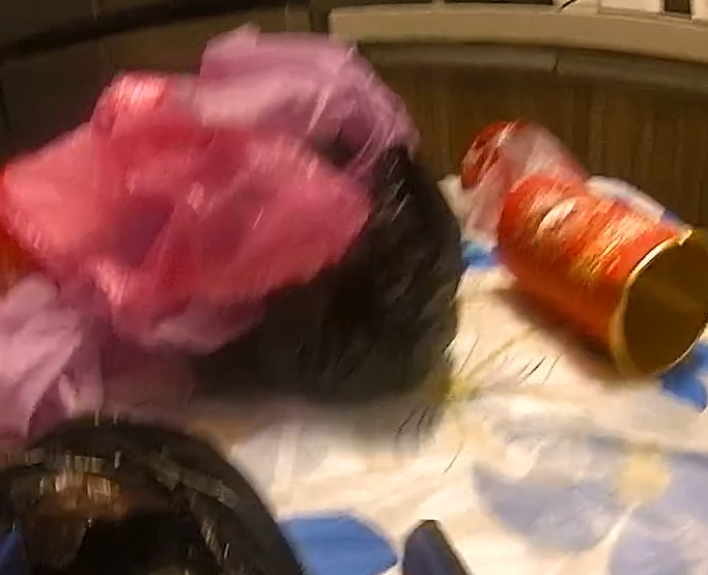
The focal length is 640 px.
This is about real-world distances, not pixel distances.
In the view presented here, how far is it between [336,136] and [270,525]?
5.18 inches

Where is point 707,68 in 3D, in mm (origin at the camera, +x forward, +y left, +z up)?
(755, -501, 310)

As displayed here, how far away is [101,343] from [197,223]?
0.216 feet

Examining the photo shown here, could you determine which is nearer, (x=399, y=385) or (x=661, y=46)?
(x=399, y=385)

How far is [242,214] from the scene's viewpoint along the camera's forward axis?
178 mm

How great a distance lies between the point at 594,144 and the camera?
87.1 cm

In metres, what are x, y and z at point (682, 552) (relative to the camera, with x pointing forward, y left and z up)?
(0.157, -0.099, -0.070)

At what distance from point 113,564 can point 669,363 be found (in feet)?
0.74

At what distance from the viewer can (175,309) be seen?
0.19 m

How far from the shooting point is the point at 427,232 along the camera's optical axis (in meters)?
0.18

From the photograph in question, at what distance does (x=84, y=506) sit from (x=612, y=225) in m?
0.20

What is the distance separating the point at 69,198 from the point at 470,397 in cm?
15.6

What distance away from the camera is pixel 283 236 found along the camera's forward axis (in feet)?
0.59

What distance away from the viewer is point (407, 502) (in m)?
0.17

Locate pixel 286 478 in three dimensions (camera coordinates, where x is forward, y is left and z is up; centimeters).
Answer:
(18.4, 1.9, -5.6)

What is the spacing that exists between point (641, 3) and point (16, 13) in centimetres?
113.4

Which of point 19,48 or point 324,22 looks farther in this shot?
point 19,48

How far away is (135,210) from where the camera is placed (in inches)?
7.78

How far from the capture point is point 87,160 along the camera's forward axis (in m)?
0.21

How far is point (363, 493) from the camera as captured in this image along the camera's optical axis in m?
0.18

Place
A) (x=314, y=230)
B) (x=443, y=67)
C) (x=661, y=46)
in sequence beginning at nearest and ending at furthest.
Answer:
(x=314, y=230) < (x=661, y=46) < (x=443, y=67)

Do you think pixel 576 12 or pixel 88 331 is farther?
pixel 576 12

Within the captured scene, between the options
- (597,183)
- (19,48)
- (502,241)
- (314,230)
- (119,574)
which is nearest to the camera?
(119,574)
